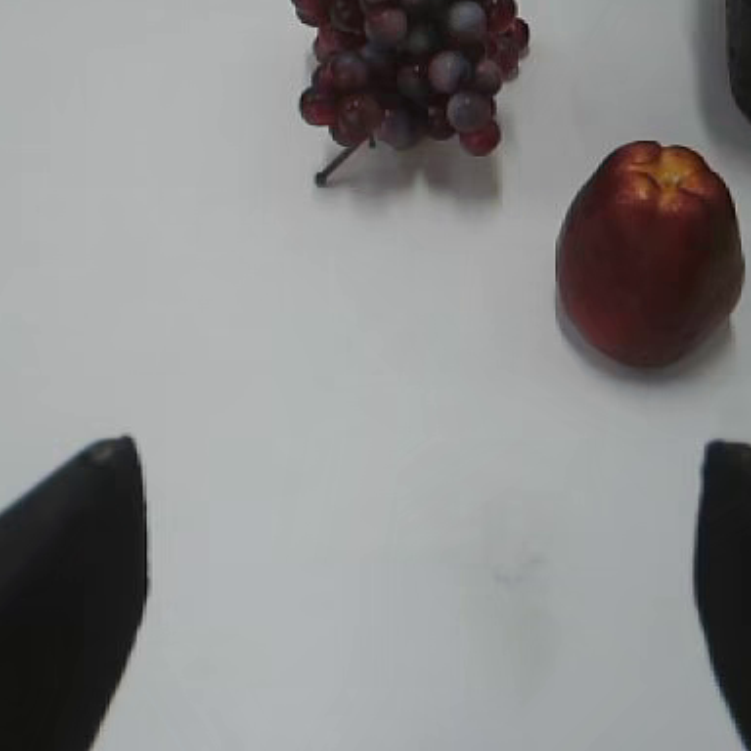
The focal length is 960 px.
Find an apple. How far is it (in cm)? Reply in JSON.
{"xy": [652, 263], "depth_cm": 34.0}
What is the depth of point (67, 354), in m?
0.385
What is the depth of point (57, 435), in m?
0.363
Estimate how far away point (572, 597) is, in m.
0.330
